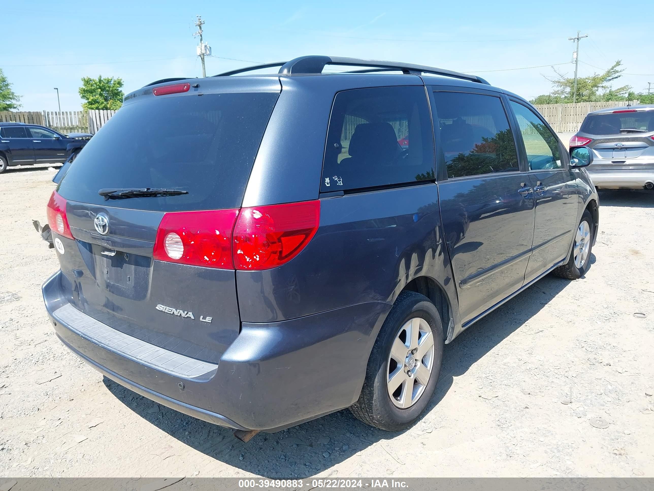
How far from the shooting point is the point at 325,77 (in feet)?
8.03

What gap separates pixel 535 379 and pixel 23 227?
7.90 meters

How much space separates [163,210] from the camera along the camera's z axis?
2.19 meters

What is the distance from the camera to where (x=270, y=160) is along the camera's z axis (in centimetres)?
211

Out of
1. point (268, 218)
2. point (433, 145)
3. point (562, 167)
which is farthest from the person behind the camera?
point (562, 167)

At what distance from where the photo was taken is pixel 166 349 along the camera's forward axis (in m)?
2.29

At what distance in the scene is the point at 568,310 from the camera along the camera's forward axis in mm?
4512

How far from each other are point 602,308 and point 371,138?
317 centimetres

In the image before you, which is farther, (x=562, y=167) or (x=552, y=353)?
(x=562, y=167)

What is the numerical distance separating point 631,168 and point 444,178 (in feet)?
24.3

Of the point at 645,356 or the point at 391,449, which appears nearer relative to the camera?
the point at 391,449

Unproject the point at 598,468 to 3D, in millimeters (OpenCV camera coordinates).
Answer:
(1331, 1094, 2477)

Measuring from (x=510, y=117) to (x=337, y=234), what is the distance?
240cm

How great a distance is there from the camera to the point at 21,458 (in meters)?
2.61

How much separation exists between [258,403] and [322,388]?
315 mm

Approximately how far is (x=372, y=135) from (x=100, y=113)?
1113 inches

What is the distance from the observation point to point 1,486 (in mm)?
2404

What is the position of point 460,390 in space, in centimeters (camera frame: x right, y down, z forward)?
(85, 92, 321)

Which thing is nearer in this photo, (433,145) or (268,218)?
(268,218)

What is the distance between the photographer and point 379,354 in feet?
8.18

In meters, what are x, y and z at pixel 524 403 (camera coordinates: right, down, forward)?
(1.19, 0.95, 3.05)

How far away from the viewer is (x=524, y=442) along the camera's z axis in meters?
2.68

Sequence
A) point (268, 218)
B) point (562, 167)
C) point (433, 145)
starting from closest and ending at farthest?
point (268, 218) < point (433, 145) < point (562, 167)
